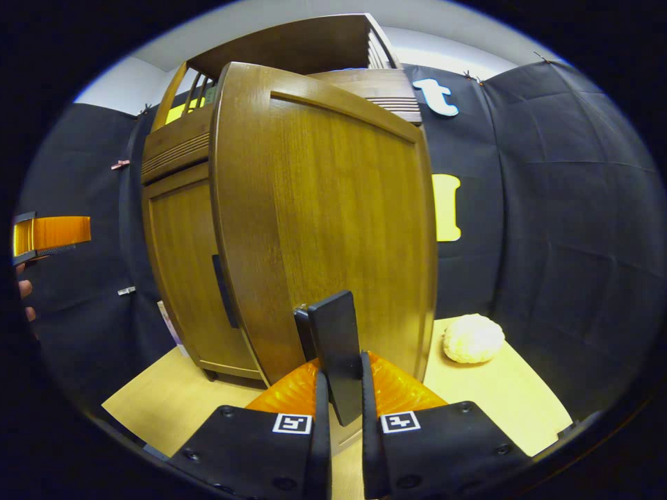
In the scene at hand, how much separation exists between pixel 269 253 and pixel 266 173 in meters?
0.041

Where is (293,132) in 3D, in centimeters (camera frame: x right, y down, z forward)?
(-2.2, -7.1, 10.2)

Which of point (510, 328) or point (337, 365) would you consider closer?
point (337, 365)

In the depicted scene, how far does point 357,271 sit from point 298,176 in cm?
7.5

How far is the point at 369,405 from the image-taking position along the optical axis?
2.64 inches

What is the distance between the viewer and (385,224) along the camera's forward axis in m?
0.158

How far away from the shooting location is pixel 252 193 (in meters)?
0.087

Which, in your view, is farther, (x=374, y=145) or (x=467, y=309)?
(x=467, y=309)

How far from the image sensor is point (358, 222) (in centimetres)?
14.0

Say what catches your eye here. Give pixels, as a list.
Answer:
- wooden floor [508, 396]

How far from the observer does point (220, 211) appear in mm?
78

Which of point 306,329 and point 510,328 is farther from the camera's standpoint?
point 510,328

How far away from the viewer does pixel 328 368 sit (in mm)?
93

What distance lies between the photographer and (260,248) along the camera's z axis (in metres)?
0.092

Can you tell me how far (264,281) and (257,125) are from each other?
0.268ft

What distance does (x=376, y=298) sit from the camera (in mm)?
156

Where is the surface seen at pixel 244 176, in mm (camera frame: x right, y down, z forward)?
(-37, -35, 83)

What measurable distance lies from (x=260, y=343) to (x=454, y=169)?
80.3cm
